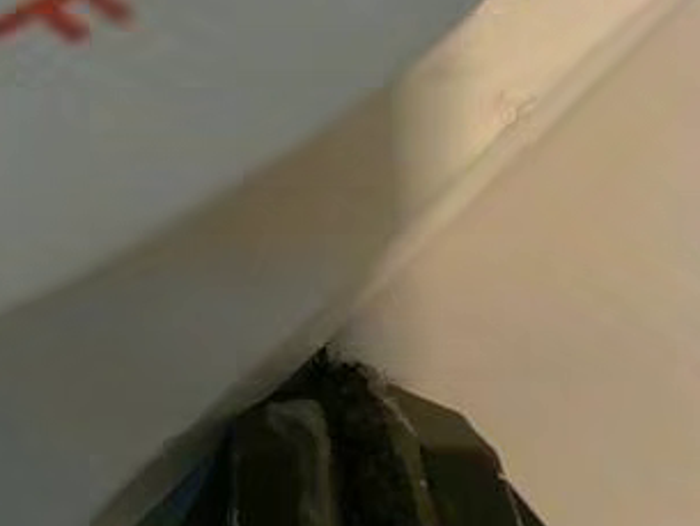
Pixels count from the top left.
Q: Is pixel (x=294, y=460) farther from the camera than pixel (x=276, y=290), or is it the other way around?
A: pixel (x=276, y=290)
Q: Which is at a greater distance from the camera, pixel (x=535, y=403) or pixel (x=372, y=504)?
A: pixel (x=535, y=403)
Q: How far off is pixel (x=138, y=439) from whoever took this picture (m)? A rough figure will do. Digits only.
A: 0.08
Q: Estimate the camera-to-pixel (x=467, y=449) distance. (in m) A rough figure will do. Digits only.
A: 0.09
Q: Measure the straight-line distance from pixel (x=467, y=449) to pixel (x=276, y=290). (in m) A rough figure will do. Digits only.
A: 0.02
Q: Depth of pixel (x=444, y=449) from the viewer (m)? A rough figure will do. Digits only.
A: 0.08
